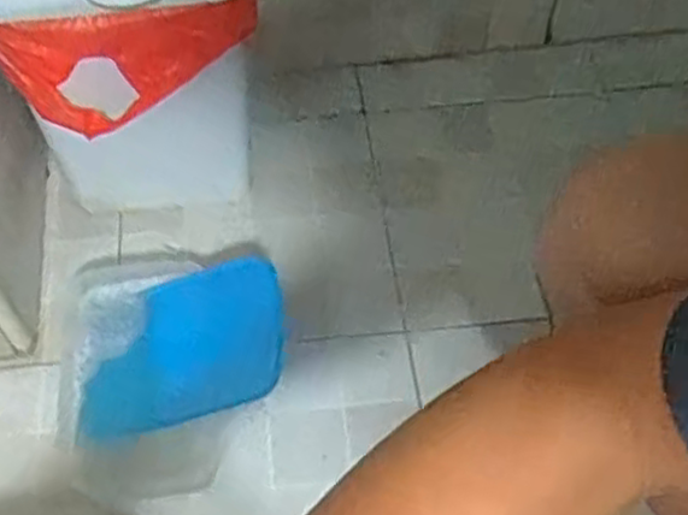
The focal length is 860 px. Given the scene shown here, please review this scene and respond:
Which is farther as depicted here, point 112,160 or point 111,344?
point 112,160

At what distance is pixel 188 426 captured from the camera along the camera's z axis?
79.0cm

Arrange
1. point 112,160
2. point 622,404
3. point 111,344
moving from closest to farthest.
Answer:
point 622,404 → point 111,344 → point 112,160

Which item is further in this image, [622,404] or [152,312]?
[152,312]

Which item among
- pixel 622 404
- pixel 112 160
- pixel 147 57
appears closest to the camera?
pixel 622 404

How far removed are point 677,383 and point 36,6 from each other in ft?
1.898

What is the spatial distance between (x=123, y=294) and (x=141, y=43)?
25.8 cm

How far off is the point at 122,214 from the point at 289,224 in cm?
19.8

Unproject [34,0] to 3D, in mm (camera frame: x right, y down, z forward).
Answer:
(-260, -216, 687)

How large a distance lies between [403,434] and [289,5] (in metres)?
1.036

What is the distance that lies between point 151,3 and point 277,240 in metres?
0.345

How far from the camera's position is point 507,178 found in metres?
1.093

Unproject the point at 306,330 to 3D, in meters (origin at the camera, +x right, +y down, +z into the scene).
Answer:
(-0.037, 0.071, 0.847)

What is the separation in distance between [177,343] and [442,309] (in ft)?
0.926

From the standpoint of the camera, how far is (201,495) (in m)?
0.787

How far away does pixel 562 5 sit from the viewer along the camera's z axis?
3.325ft

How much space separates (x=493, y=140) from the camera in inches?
42.34

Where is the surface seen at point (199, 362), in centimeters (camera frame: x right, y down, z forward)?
(-13.8, 10.0, 81.4)

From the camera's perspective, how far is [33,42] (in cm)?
72.2

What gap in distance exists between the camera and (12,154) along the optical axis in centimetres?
87.2

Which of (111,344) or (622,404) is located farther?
(111,344)

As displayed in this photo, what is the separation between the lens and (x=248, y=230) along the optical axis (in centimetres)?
97.4

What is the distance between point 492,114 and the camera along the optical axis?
1042mm
